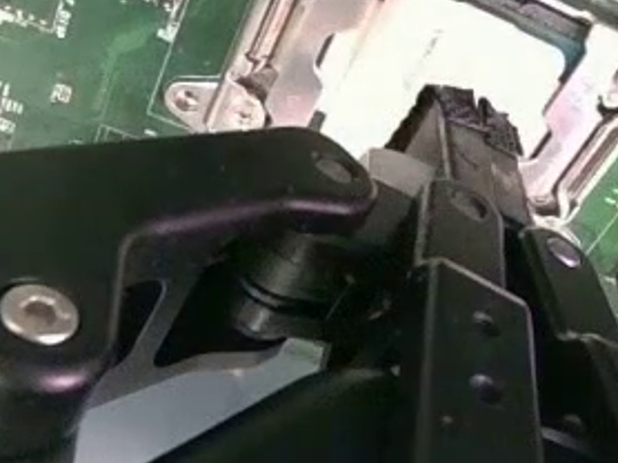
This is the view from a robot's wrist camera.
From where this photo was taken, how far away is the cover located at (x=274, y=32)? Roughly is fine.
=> 7 inches
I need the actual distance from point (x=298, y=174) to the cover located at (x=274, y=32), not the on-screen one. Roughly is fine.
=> 3 inches
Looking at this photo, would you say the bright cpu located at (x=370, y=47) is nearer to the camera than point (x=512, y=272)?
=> No
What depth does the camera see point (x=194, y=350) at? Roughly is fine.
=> 4 inches
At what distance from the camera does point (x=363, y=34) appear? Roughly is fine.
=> 7 inches
